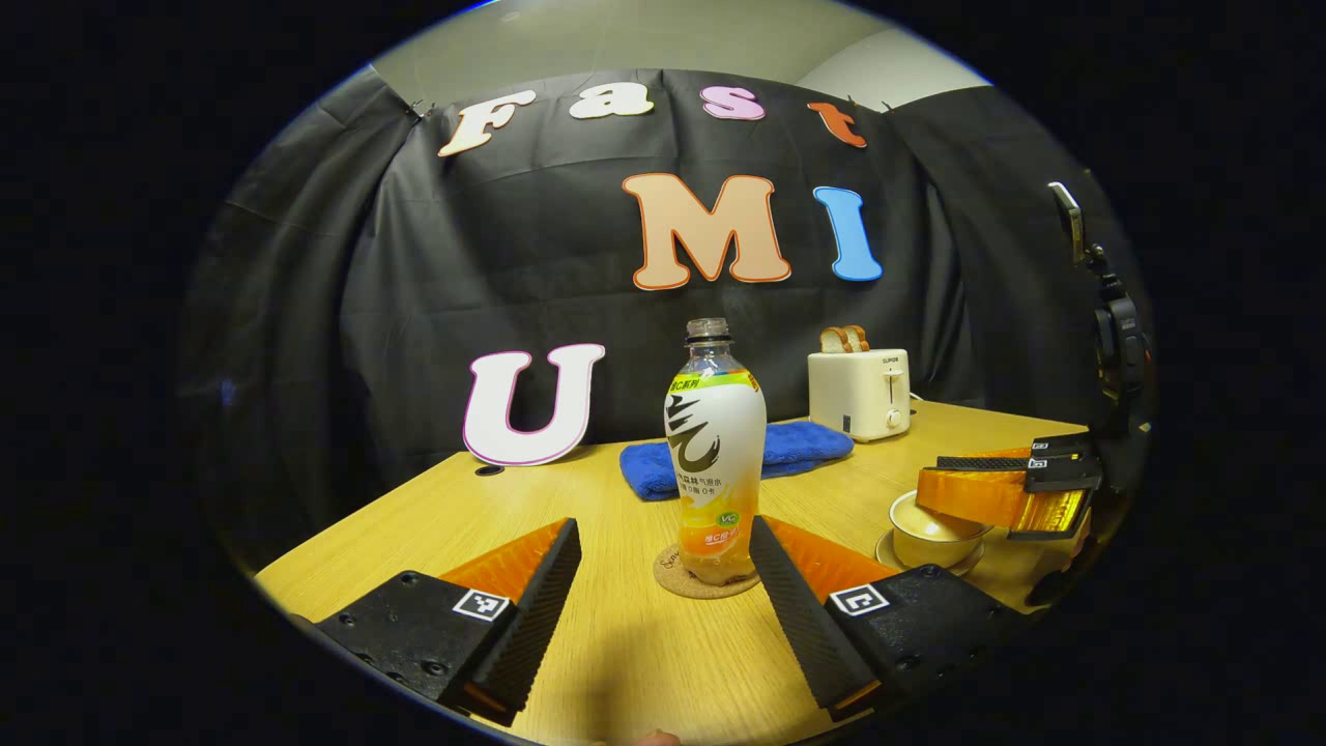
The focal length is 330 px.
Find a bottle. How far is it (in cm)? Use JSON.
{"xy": [716, 418], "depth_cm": 17.0}
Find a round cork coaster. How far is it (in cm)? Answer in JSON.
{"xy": [674, 576], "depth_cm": 20.8}
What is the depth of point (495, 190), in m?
0.598
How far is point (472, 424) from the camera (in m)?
0.549
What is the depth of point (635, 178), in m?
0.641
